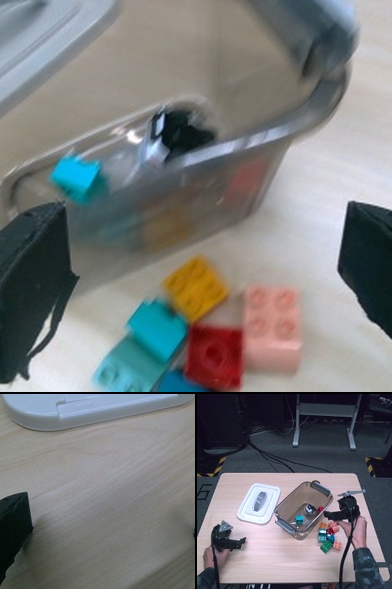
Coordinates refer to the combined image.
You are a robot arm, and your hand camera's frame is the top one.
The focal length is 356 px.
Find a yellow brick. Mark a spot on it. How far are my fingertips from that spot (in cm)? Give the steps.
Where the fingertips would meet: pixel (202, 216), depth: about 11.2 cm
Yellow brick: pixel (196, 288), depth: about 22.0 cm
Ahead = object depth - fingertip depth = 22.0 - 11.2 = 10.8 cm
Right of the fingertips: about 0.5 cm
Down from the fingertips: about 5.1 cm
Distance = sqrt(ahead^2 + right^2 + down^2) = sqrt(10.8^2 + 0.5^2 + 5.1^2) = 12.0 cm
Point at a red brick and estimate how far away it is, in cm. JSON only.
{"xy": [213, 356], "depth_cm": 20.3}
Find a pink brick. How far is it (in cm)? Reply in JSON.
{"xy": [271, 317], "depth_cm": 20.7}
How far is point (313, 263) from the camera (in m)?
0.24
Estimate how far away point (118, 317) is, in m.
0.24
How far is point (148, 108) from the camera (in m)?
0.31
